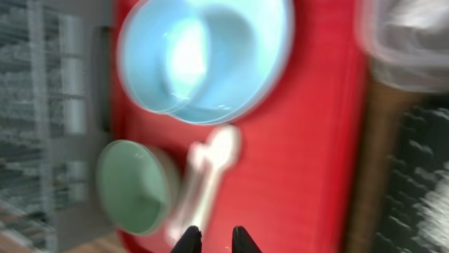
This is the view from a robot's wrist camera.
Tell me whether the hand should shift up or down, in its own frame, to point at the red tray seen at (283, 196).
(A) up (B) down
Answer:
B
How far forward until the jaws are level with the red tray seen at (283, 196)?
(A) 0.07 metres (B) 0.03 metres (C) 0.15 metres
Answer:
C
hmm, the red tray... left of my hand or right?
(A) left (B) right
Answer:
B
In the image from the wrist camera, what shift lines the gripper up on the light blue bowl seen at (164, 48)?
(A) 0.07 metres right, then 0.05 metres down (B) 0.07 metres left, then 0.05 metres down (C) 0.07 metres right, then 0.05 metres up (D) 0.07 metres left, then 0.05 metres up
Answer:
D
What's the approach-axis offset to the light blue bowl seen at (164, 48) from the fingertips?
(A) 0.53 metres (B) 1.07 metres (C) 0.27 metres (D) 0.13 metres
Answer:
C
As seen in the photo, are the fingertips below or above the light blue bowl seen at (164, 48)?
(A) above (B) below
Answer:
B
